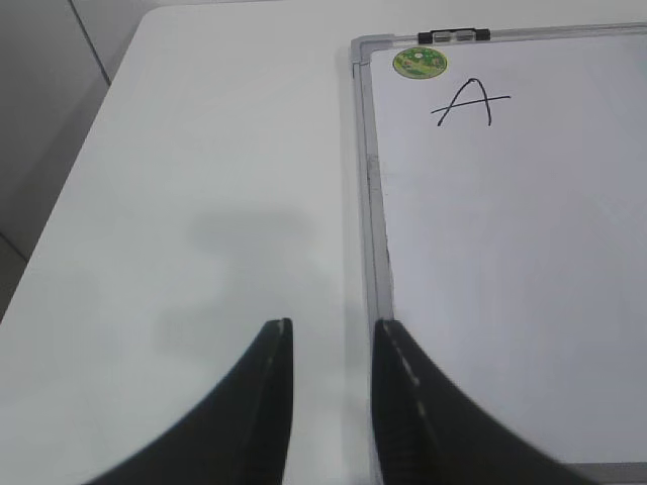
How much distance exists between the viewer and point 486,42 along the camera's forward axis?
1.680 feet

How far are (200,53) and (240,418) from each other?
51.0 cm

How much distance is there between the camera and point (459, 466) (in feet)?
0.21

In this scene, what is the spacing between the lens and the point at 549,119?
43.5cm

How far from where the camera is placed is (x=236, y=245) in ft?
1.18

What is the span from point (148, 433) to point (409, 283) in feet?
0.59

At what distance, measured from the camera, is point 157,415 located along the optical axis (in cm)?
28.5

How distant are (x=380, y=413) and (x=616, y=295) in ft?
0.92

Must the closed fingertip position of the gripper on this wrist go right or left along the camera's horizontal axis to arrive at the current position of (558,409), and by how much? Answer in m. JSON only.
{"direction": "right", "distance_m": 0.126}

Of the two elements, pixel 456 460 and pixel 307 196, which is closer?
pixel 456 460

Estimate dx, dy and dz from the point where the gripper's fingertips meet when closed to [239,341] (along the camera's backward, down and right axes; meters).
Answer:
(-0.193, 0.038, -0.057)

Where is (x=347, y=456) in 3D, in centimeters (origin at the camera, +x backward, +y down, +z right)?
(-26.8, 12.2, 1.1)

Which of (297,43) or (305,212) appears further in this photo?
(297,43)

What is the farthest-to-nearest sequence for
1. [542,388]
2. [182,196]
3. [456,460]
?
1. [182,196]
2. [542,388]
3. [456,460]

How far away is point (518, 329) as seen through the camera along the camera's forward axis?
0.31 meters

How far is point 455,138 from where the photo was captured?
420 millimetres

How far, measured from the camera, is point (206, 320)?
323 millimetres

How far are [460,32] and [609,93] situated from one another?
0.510 ft

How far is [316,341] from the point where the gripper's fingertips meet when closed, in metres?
0.19

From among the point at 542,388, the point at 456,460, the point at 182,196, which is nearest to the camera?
the point at 456,460

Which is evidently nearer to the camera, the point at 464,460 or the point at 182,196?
the point at 464,460

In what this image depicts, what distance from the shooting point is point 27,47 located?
553 mm

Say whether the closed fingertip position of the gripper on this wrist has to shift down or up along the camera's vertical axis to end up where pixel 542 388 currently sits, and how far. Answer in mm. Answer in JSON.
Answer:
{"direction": "down", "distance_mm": 59}

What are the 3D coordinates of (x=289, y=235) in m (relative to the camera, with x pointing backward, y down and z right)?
(-0.365, 0.005, -0.027)

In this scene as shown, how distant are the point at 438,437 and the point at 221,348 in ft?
0.84

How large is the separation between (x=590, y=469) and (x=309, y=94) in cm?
36.6

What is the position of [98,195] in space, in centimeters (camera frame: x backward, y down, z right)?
(-39.4, -2.6, -18.0)
